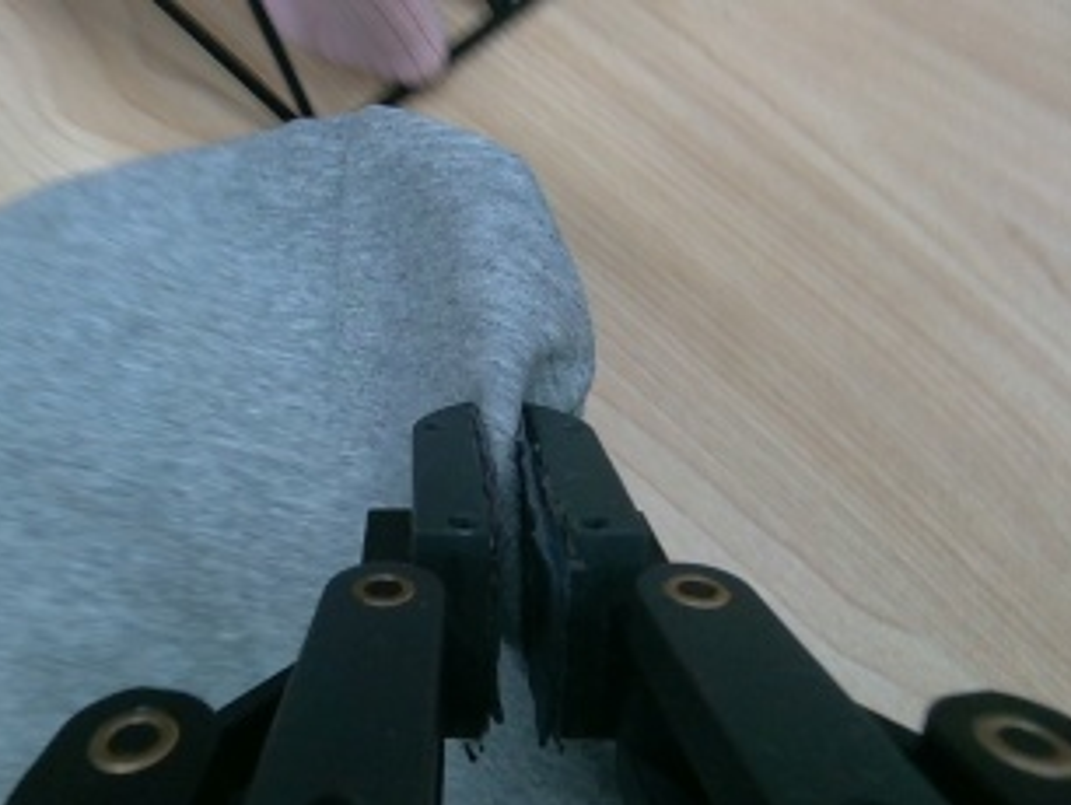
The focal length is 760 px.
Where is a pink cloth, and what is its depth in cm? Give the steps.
Pixel: (379, 36)
Opposite edges: (295, 42), (446, 42)
Apparent size = 446 - 295 = 151 px
Actual size: about 3.9 cm
Distance from the camera = focal length * actual size / apparent size = 760 * 3.9 / 151 = 19.6 cm
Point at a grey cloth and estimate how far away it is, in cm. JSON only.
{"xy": [40, 481], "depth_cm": 15.3}
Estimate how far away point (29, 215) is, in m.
0.175
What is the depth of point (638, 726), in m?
0.070
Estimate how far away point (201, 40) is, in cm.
19.8
